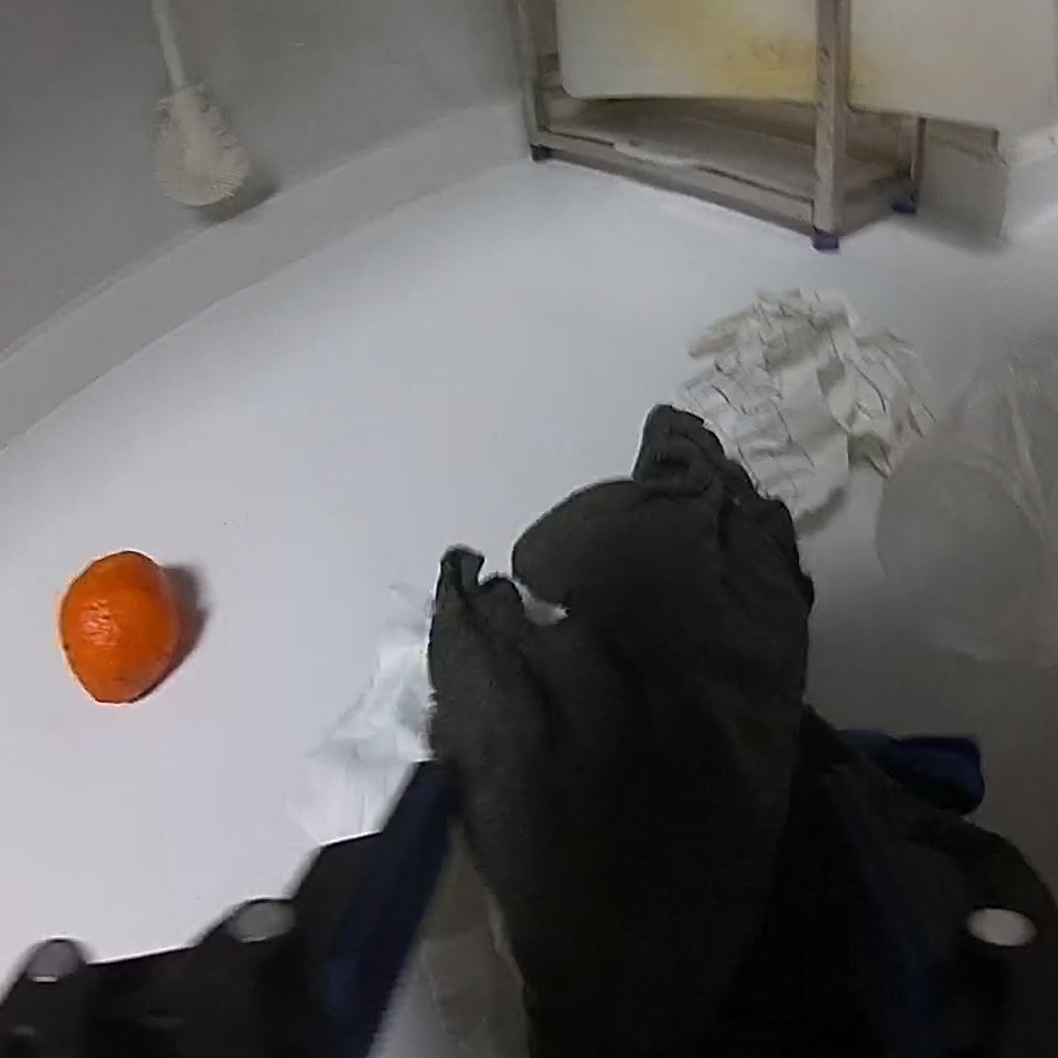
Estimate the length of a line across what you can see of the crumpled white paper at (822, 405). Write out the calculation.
Real size ≈ 6.3 cm
Opposite edges: (735, 313), (887, 474)
Apparent size = √((887 - 735)² + (474 - 313)²) = 221 px
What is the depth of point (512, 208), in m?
0.352
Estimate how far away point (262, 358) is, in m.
0.281
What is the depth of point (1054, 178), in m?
0.319
